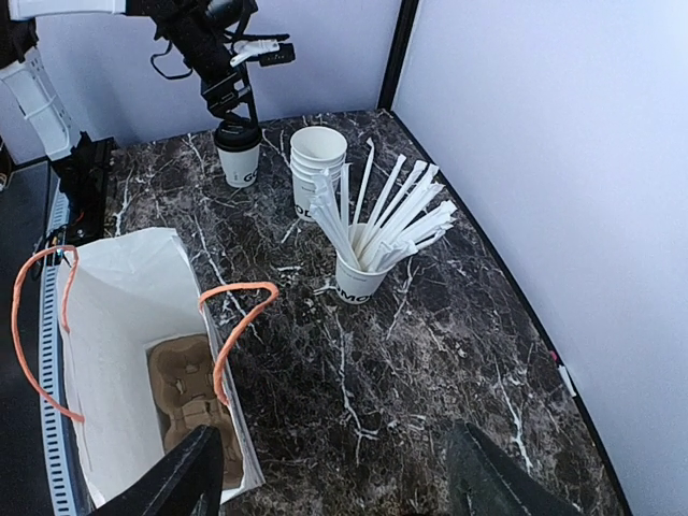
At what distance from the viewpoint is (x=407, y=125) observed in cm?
91.6

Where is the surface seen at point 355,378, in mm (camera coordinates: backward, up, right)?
(-510, -172, 30)

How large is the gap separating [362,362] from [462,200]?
1.485 feet

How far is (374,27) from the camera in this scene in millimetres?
773

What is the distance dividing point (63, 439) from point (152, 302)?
283mm

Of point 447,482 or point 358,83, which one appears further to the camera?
point 358,83

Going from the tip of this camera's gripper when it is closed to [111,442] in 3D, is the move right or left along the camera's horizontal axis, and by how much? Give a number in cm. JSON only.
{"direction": "left", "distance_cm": 18.0}

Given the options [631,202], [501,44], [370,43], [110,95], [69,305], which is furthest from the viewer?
[370,43]

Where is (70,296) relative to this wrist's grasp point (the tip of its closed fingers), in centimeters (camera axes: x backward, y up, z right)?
(-15.9, 2.1, -22.1)

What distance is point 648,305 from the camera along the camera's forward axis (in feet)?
1.314

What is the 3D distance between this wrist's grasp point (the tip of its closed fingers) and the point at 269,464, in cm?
40.5

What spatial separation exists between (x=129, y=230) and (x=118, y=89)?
0.338m

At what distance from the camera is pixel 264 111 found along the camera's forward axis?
865mm

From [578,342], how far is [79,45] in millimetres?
1111

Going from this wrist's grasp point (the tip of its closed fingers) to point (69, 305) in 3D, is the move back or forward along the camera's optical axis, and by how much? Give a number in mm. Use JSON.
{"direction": "forward", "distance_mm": 153}

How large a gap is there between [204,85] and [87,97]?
0.407 metres

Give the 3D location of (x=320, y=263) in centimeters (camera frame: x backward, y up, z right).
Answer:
(-61.6, -0.9, -2.2)

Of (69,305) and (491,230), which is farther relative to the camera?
(491,230)

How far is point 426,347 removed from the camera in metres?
0.551

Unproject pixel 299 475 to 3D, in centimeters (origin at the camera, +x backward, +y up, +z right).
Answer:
(-42.1, -28.2, -4.5)

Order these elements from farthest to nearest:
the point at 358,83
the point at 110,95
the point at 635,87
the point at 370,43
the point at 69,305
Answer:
the point at 358,83, the point at 370,43, the point at 110,95, the point at 635,87, the point at 69,305

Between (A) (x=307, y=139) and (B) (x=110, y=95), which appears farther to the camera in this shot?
(B) (x=110, y=95)

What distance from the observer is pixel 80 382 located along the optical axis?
224mm

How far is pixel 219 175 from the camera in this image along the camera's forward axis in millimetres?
708

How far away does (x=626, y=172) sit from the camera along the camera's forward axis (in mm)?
403

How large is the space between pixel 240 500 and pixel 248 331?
244 mm

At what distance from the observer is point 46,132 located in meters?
0.447
